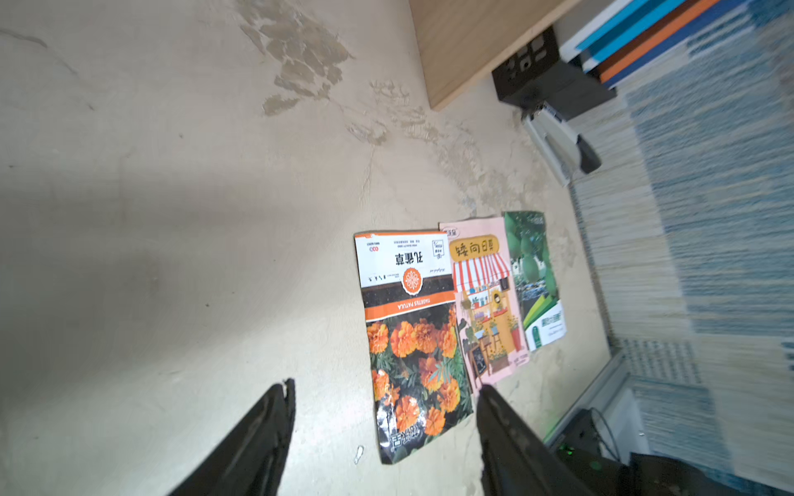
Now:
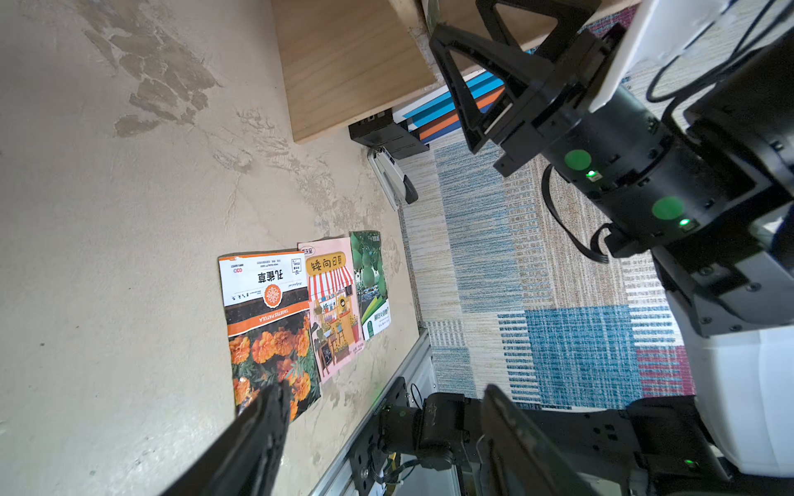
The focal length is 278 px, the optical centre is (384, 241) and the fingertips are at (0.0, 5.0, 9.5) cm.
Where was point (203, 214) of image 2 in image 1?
[339, 188]
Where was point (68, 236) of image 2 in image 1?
[226, 208]
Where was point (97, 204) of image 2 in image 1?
[248, 179]
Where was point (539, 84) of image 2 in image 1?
out of view
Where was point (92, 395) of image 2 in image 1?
[244, 360]
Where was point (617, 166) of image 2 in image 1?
out of view
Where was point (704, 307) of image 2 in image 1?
out of view
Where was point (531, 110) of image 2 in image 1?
out of view
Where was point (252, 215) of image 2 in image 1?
[388, 190]
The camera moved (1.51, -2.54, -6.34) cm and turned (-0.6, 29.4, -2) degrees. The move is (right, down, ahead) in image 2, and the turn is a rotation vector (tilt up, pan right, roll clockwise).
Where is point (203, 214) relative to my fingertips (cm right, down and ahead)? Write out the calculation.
Match in image 1: (339, 188)
Lens distortion: small
Corrected for the turn = (339, 188) rotated by (0.6, -29.4, 2) degrees = (165, 166)
Parallax in y = 166 - 214 = -48 px
Pixels from centre = 166 - 241 = -75 px
Depth = (focal length * move down - pixels from centre * move ahead) / parallax = (278 * (-2.54) - (-75) * (-6.34)) / (-48) = (-706.12 - 475.5) / (-48) = -1181.62 / (-48) = 24.6 cm
Right of the camera ≈ -16.0 cm
Down from the camera ≈ -2.2 cm
Offset = (right, down, depth) - fingertips = (-16.0, -2.2, 24.6) - (0.0, 5.0, 9.5) = (-16.0, -7.2, 15.1) cm
Between the fingers? no
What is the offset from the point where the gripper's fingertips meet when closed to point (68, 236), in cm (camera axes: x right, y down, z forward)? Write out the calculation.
Match in image 1: (226, 208)
Lens distortion: small
Corrected for the turn = (226, 208) rotated by (0.6, -29.4, 2) degrees = (-77, 168)
Parallax in x = -77 - 68 = -145 px
Pixels from centre = -77 - 384 = -461 px
Depth = (focal length * move right - pixels from centre * move ahead) / parallax = (278 * 1.51 - (-461) * (-6.34)) / (-145) = (419.78 - 2922.74) / (-145) = -2502.96 / (-145) = 17.3 cm
Right of the camera = (x - centre x) * depth / focal length = (68 - 384) * 17.3 / 278 = -19.7 cm
Down from the camera = (y - centre y) * depth / focal length = (236 - 241) * 17.3 / 278 = -0.3 cm
Offset = (right, down, depth) - fingertips = (-19.7, -0.3, 17.3) - (0.0, 5.0, 9.5) = (-19.7, -5.3, 7.8) cm
Between the fingers? no
